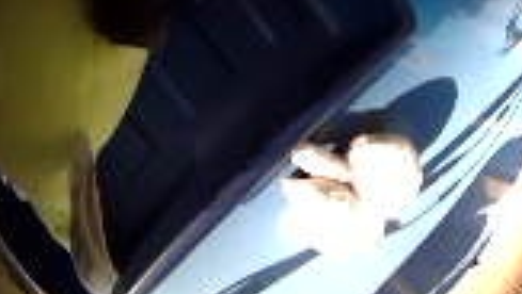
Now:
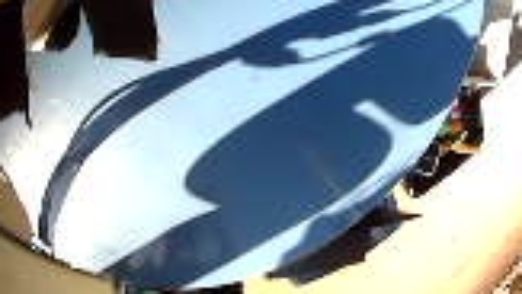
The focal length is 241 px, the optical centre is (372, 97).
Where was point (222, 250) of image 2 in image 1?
out of view
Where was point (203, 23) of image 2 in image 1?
hidden
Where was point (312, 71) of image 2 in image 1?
[452, 196]
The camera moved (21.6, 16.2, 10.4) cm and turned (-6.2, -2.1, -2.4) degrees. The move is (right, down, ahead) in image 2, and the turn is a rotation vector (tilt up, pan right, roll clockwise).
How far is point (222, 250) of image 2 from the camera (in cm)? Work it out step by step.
Match in image 1: out of view, so can't triangulate
Estimated depth ~ 26.4 cm
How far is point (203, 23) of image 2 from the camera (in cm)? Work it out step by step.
Match in image 1: hidden, so can't triangulate
Estimated depth ~ 21.7 cm
